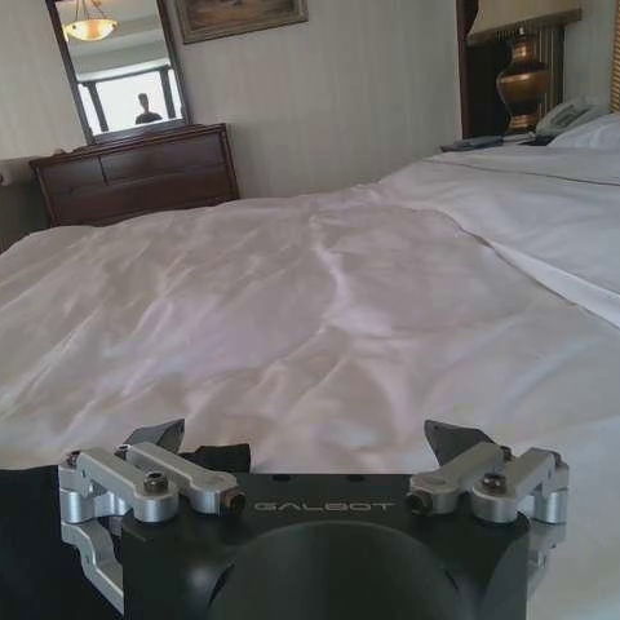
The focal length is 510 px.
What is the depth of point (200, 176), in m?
2.99
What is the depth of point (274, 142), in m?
3.40
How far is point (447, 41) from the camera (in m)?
3.23
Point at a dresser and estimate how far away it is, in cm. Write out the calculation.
Pixel: (114, 181)
Edge pixels: (42, 195), (231, 159)
Span in the image = √((231 - 42)² + (195 - 159)²) = 192 px
Physical span ≈ 113.8 cm
Depth = focal length · physical span / span in the image = 510 · 113.8 / 192 = 302.3 cm
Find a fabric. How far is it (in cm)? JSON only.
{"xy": [504, 291], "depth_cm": 58.2}
